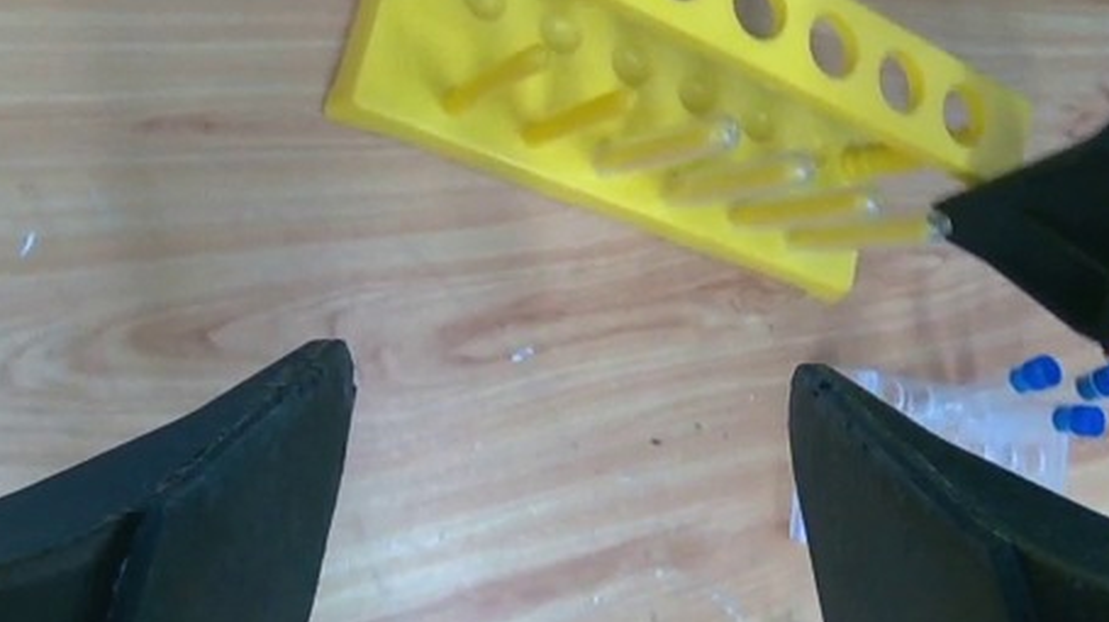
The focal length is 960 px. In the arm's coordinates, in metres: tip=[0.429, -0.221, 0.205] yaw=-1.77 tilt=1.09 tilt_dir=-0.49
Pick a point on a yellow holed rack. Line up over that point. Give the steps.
Yellow holed rack: at (573, 37)
Spot straight below the gripper: (301, 376)
Error right in the image ~ 0.084 m
Error up in the image ~ 0.123 m
Image right, in the arm's axes = (cos(yaw), sin(yaw)) = (cos(-1.77), sin(-1.77)) = (-0.198, -0.980)
Image up, in the arm's axes = (-sin(yaw), cos(yaw)) = (0.980, -0.198)
Move = error right * image right + error up * image up = 0.084 * (-0.198, -0.980) + 0.123 * (0.980, -0.198) = (0.104, -0.107) m
Goal = tip + move = (0.429, -0.221) + (0.104, -0.107) = (0.533, -0.328) m
Length of the move = sqrt(0.104**2 + (-0.107)**2) = 0.149 m
Lined up before moving (within 0.02 m)? 0.149 >= 0.02, so no
